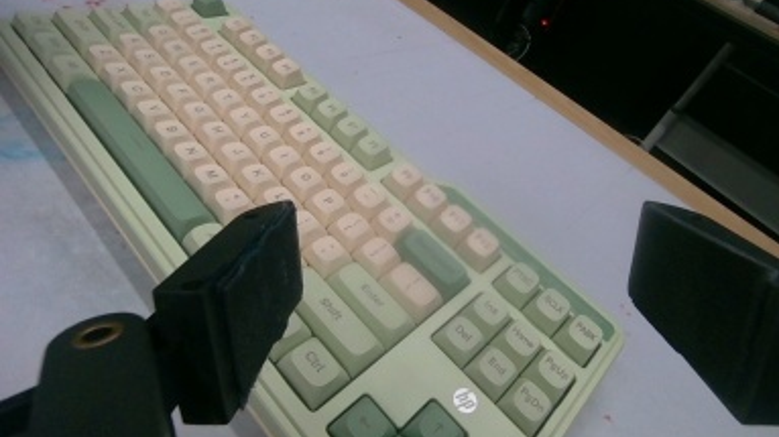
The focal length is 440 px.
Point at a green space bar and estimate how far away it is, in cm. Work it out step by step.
Position in the image: (177, 208)
Edge pixels: (123, 167), (152, 145)
Apparent size = √((152 − 123)² + (167 − 145)²) = 36 px
Physical size ≈ 1.6 cm
Depth = focal length × physical size ÷ apparent size = 440 × 1.6 ÷ 36 = 19.6 cm
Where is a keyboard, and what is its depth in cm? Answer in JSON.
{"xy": [444, 352], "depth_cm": 19.1}
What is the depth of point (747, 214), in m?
1.492
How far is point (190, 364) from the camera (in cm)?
6.5
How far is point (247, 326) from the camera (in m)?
0.073
